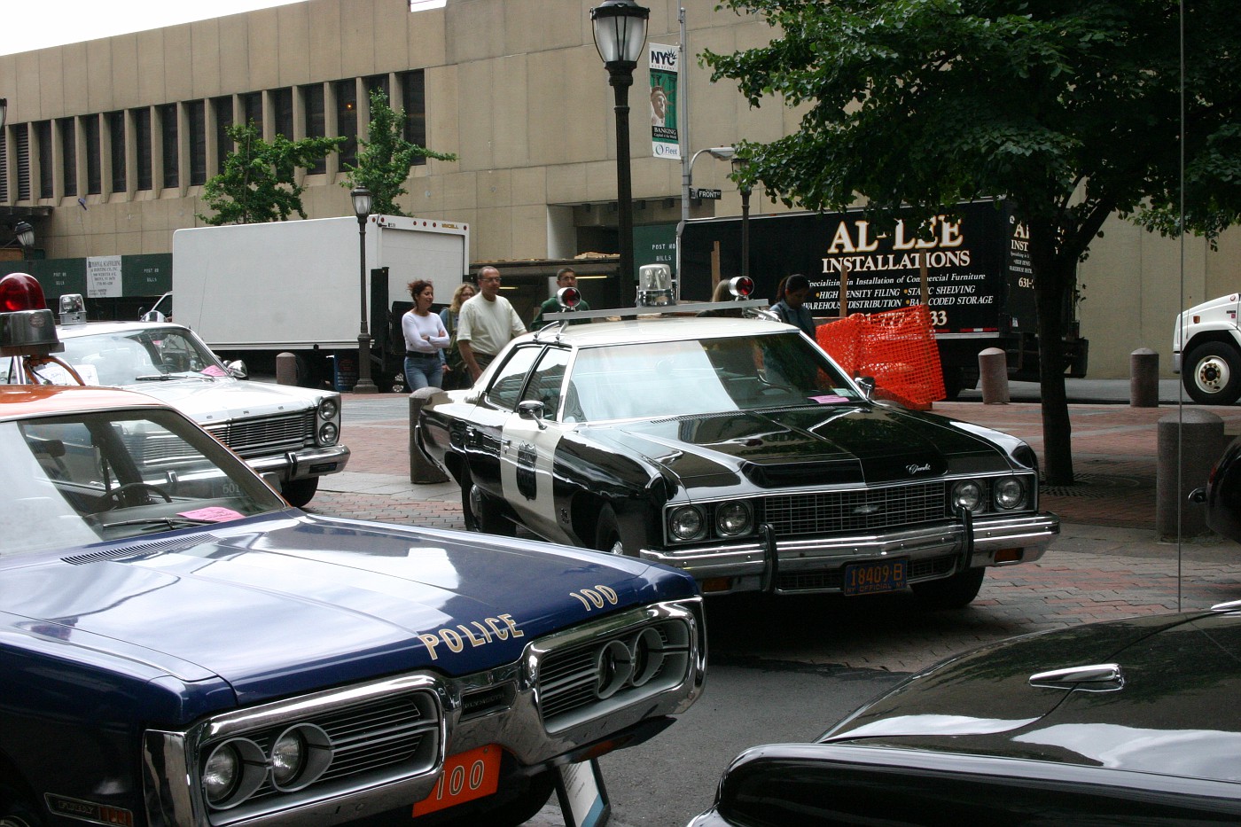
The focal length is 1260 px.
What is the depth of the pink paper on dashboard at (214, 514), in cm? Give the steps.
Endpoints: (177, 514), (243, 514)
Real size ≈ 21.1 cm
Size in pixels = 243 - 177 = 66 px
Depth = focal length × real size / size in pixels = 1260 × 21.1 / 66 = 402.8 cm
